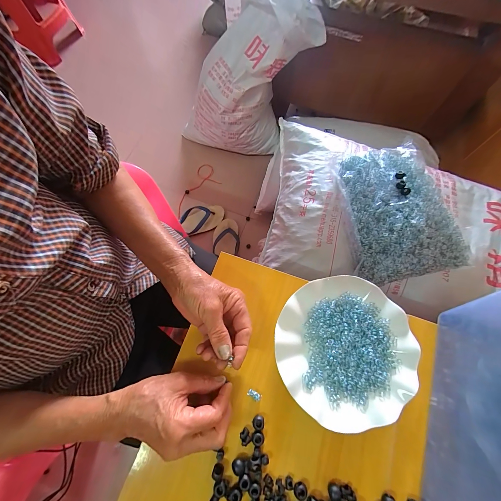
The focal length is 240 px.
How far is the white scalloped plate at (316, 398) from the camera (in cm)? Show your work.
Edges: (347, 275), (347, 433)
Physical span ≈ 21.7 cm
Span in pixels = 433 - 275 = 158 px
Depth = focal length * physical span / span in pixels = 240 * 21.7 / 158 = 33.0 cm
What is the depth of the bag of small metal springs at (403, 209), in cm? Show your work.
Edges: (381, 149), (413, 277)
Physical span ≈ 25.4 cm
Span in pixels = sqrt((413 - 381)^2 + (277 - 149)^2) = 132 px
Depth = focal length * physical span / span in pixels = 240 * 25.4 / 132 = 46.2 cm
